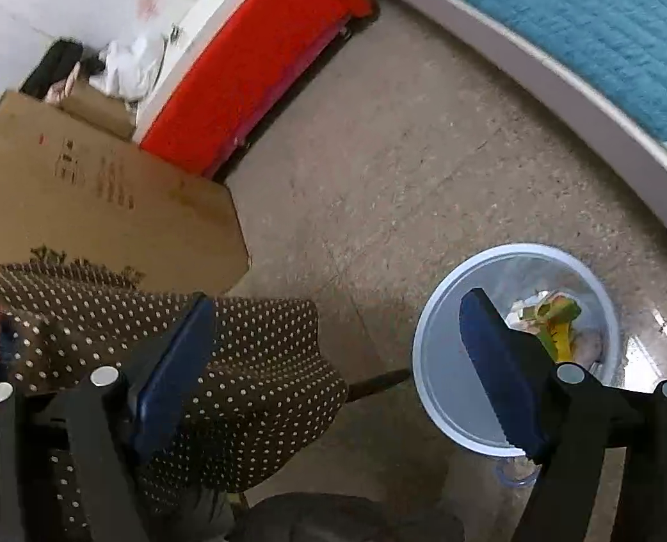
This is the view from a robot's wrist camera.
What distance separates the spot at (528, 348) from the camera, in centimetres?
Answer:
8.6 cm from the camera.
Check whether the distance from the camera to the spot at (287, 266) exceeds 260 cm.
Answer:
No.
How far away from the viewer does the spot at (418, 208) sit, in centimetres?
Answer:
I'd say 82.7 cm.
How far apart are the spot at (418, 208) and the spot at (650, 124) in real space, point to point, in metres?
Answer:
Around 0.622 m.
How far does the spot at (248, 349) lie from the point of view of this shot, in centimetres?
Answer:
Around 37.0 cm.
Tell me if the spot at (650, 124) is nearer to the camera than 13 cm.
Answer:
No.
